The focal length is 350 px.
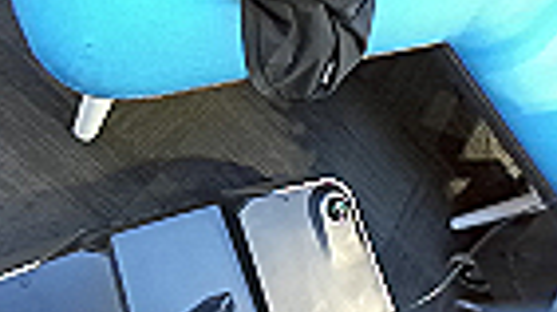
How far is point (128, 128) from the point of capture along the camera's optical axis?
0.719 m

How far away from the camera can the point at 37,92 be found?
2.127 feet

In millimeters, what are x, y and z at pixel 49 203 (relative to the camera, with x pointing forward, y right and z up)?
(634, -414, -86)

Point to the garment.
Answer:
(310, 21)

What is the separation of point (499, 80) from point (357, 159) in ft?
1.429

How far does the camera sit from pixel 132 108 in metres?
0.728

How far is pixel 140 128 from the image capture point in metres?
0.731

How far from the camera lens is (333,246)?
60.2cm

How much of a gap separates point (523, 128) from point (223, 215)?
23.27 inches

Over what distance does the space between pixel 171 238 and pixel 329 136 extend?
567mm

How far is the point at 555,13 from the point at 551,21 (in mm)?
14

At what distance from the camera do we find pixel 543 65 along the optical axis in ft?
2.064

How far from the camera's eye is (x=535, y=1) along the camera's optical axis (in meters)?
0.590

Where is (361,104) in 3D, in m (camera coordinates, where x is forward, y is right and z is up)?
(1.058, 0.247, 0.153)

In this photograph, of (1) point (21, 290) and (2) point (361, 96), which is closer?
(1) point (21, 290)

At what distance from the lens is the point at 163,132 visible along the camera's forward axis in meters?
0.755

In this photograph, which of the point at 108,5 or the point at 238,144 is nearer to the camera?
the point at 108,5

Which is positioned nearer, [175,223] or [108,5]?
[108,5]
